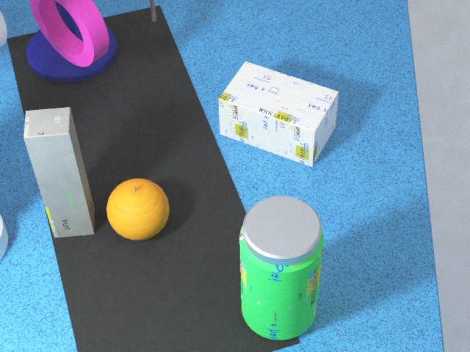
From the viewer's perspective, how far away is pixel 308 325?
909mm

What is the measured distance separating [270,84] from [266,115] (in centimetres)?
5.2

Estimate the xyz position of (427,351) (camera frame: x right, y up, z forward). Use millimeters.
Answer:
(201, -184, 904)

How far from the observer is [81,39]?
1.207 metres

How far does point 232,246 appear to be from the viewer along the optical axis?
0.993 m

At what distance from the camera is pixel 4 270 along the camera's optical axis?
38.57 inches

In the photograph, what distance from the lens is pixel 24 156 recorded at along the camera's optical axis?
1089 millimetres

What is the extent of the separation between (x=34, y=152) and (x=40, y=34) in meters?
0.375

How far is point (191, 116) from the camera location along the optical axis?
1127 mm

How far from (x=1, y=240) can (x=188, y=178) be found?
0.234 meters

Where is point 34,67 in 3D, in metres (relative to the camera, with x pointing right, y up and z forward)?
(-0.272, 0.147, 1.175)

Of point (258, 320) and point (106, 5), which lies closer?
point (258, 320)

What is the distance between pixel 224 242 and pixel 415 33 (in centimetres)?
151.6

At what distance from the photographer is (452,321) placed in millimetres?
1778

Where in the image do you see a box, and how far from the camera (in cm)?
(277, 113), 103.9 cm

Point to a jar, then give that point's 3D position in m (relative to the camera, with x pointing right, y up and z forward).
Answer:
[280,267], at (0.043, -0.086, 0.809)

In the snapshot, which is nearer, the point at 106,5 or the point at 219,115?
the point at 219,115

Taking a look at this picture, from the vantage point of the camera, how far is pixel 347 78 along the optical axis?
3.833 ft

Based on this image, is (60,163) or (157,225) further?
(157,225)
